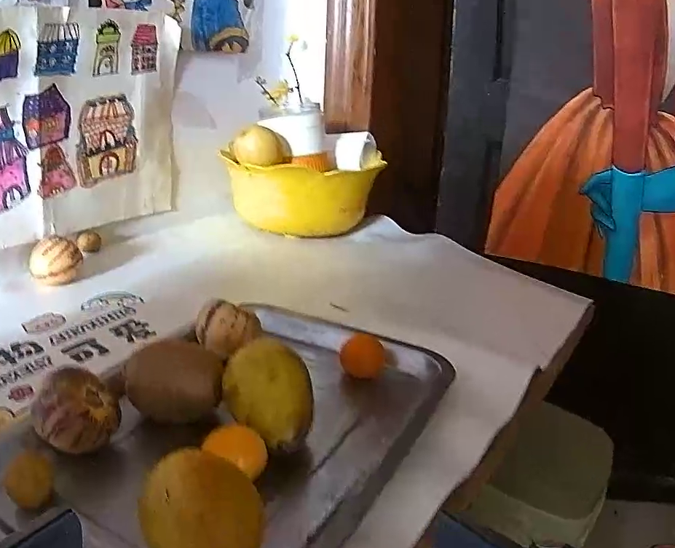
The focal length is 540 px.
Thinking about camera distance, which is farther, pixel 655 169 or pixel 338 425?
pixel 655 169

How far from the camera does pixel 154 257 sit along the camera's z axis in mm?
578

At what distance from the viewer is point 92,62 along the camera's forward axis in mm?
520

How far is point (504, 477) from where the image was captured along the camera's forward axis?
68.2cm

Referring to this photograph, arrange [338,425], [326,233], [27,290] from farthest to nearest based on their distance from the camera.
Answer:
[326,233] → [27,290] → [338,425]

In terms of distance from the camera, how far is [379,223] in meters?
0.735

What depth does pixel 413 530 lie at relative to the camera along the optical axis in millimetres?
249

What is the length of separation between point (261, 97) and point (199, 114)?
0.110 m

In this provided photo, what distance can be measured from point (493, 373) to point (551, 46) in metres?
0.685

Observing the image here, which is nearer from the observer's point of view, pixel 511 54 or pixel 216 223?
pixel 216 223

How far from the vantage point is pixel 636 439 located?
107.6cm

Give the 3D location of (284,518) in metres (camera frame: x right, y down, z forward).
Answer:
(-0.024, 0.118, 0.246)

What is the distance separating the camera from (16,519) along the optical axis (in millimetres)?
217

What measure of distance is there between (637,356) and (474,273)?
0.627m

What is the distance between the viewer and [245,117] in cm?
73.0

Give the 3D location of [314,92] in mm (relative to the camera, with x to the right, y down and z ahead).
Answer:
(-25, -260, 749)

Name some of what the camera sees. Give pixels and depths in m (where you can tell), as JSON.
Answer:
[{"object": "kiwi", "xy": [173, 381], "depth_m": 0.296}, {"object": "metal tray", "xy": [396, 404]}, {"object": "striped melon", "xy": [76, 409], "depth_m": 0.255}, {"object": "yellow bowl", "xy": [299, 196], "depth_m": 0.613}, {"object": "striped fruit", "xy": [54, 259], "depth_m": 0.471}, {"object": "bin", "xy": [542, 476], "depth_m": 0.672}]

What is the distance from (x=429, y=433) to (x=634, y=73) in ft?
2.718
